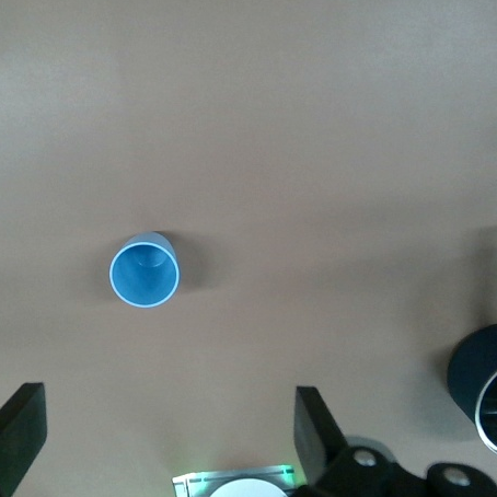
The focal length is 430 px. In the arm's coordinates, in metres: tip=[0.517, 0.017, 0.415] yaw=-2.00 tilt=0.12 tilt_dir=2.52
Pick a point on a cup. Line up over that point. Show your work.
Cup: pixel (145, 269)
Going straight down, the gripper lands at: (197, 213)
Gap right in the picture ≈ -0.072 m
Gap up in the picture ≈ -0.074 m
Picture right, in the arm's axes = (cos(yaw), sin(yaw)) = (cos(-2.00), sin(-2.00)) = (-0.416, -0.909)
Picture up, in the arm's axes = (-sin(yaw), cos(yaw)) = (0.909, -0.416)
Move = gap right × picture right + gap up × picture up = -0.072 × (-0.416, -0.909) + (-0.074) × (0.909, -0.416) = (-0.037, 0.096) m
Target = tip + move = (0.517, 0.017) + (-0.037, 0.096) = (0.480, 0.113) m
Distance to move = √((-0.037)² + 0.096²) = 0.103 m
Lined up before the move (within 0.02 m)? 0.103 ≥ 0.02, so no
